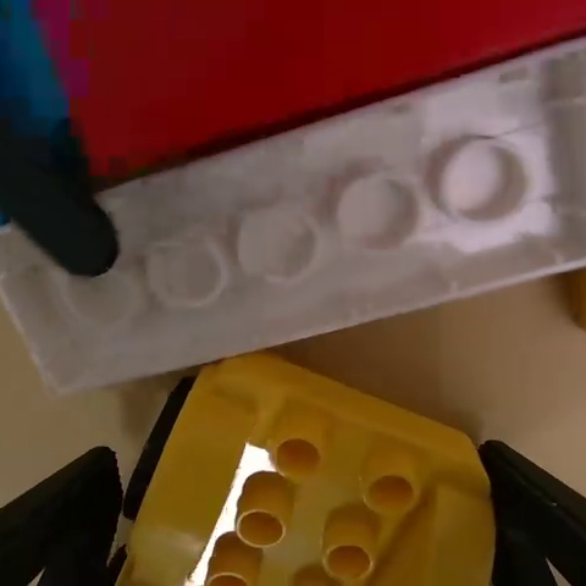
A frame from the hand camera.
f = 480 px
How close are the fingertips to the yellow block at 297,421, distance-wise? 0.022 meters
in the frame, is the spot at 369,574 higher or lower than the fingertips Lower
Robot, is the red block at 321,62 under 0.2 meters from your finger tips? Yes
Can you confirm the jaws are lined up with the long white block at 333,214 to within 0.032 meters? No
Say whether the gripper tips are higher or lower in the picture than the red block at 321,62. Lower
